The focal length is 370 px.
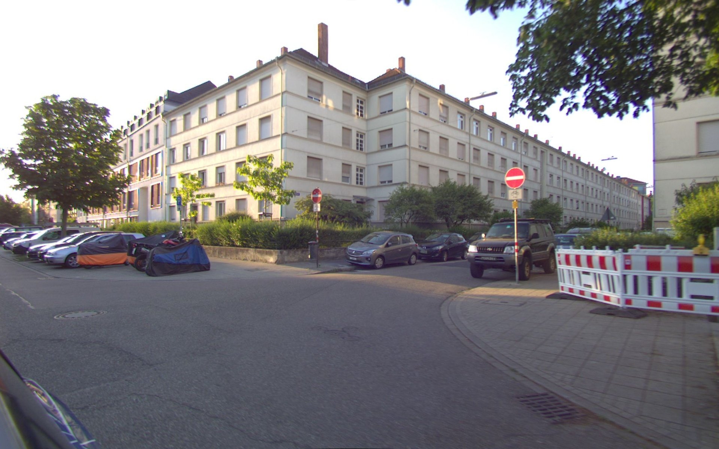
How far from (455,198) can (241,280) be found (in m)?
20.2

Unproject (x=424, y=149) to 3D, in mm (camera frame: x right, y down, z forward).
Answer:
(6198, -6310, 32998)

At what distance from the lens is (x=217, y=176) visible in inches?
1338

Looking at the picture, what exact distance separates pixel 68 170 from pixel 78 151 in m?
2.34

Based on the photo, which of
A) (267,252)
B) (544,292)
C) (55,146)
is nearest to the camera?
(544,292)

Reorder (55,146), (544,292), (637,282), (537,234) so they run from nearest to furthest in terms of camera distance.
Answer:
1. (637,282)
2. (544,292)
3. (537,234)
4. (55,146)

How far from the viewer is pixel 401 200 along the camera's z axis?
2544 cm

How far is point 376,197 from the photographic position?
33.0 m

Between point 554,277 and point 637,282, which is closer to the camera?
point 637,282

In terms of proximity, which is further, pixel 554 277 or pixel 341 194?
pixel 341 194

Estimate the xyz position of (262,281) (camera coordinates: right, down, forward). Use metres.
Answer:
(-2.74, 1.70, 11.16)

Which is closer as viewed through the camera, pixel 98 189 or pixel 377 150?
pixel 98 189

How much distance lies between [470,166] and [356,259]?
26.6 m

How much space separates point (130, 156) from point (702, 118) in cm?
5827

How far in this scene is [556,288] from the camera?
9216 mm

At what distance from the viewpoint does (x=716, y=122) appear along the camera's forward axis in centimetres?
1849

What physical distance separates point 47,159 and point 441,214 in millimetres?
25011

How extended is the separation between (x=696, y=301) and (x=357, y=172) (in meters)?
28.4

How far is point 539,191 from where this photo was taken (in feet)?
173

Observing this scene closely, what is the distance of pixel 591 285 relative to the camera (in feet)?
24.8

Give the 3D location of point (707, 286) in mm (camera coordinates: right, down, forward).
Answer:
(6719, 1156, 7091)

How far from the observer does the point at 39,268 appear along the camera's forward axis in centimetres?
1684

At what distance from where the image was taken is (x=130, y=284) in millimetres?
10766
